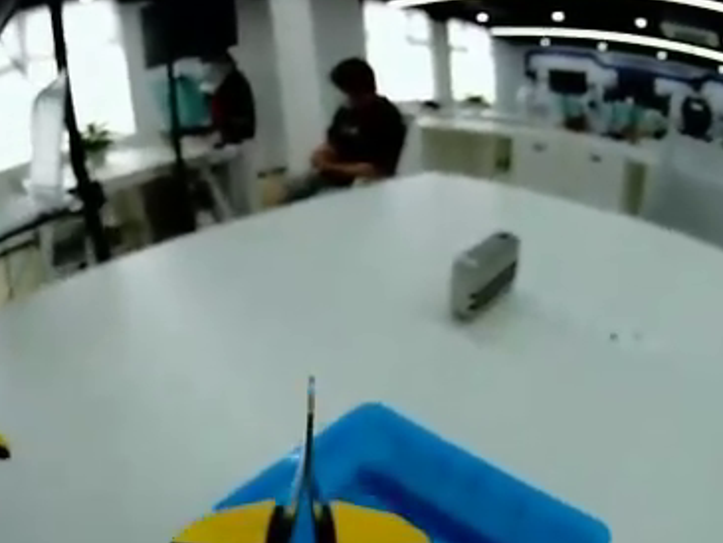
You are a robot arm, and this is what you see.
**Question:** How far does the camera sit from the surface at [579, 193] in centimeters?
**Answer:** ~228 cm

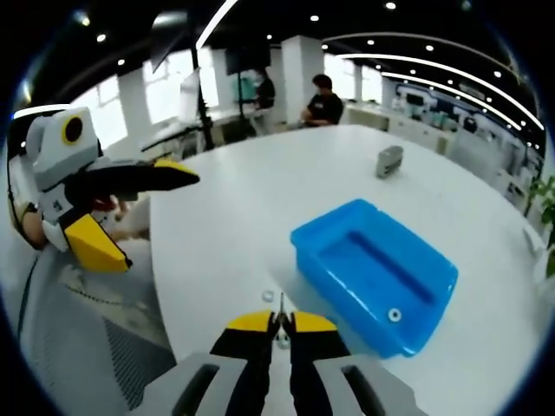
**Question:** How far does the camera sit from the surface at [275, 225] in centimeters?
**Answer:** ~28 cm

